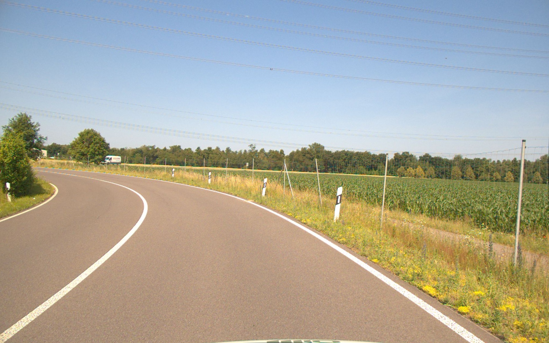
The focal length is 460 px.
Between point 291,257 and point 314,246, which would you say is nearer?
point 291,257

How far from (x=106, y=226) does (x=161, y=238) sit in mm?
3056

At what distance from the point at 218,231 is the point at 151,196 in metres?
14.2

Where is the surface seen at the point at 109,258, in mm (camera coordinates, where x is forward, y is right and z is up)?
(8118, -2986, -1512)

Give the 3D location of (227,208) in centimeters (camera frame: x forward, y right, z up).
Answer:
(1739, -194, -144)

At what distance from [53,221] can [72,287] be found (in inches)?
355

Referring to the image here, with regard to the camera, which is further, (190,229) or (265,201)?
(265,201)

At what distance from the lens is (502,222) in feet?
60.4

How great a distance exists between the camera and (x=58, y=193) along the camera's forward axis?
2733 centimetres

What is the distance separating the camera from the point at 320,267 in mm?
7191

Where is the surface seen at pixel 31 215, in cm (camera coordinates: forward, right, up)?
(1616, -868, -156)

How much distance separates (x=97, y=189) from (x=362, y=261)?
84.4ft

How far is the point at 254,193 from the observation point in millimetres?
24460

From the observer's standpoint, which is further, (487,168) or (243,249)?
(243,249)

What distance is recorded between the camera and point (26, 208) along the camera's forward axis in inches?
718

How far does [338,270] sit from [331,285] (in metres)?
0.74

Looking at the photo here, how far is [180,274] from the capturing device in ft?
22.1

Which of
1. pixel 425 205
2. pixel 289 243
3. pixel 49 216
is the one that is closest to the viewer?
pixel 289 243

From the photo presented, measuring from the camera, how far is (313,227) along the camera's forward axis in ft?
38.7

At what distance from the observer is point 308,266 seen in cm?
721

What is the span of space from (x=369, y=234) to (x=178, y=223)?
5678mm

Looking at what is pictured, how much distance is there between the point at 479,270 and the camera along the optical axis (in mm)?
6893

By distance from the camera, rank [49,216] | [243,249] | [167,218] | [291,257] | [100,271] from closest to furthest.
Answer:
[100,271], [291,257], [243,249], [167,218], [49,216]
